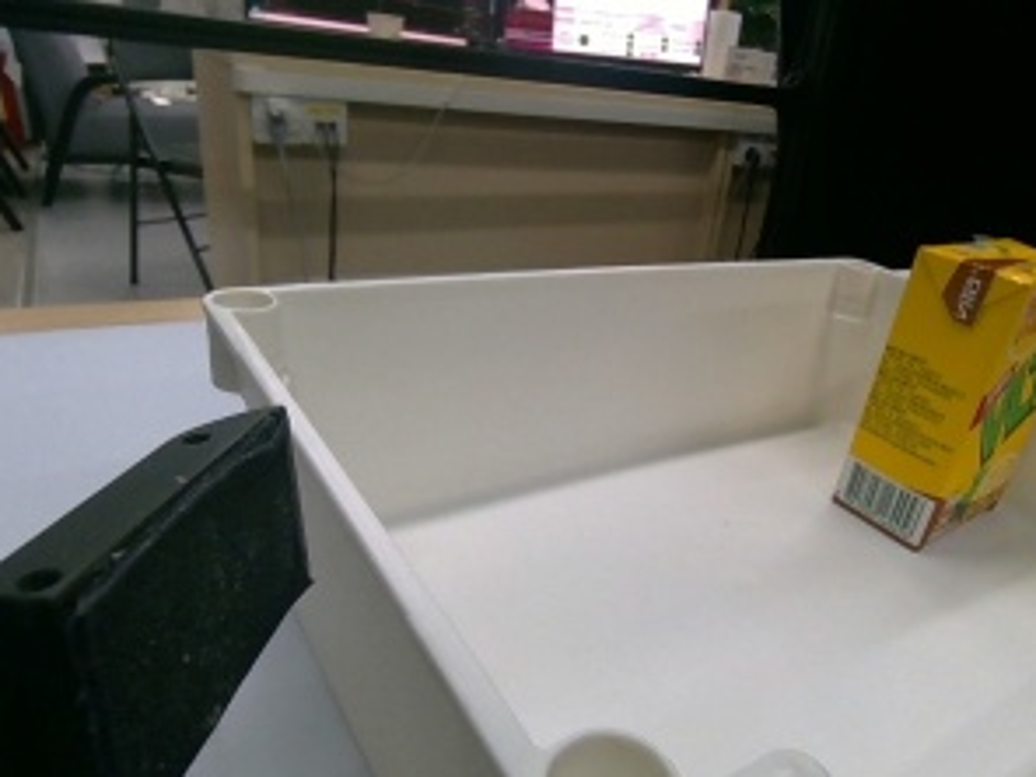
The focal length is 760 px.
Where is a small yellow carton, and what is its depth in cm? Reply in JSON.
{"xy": [999, 295], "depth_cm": 25.2}
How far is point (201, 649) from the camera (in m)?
0.072
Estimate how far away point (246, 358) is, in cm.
17.9
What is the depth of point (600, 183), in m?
1.756
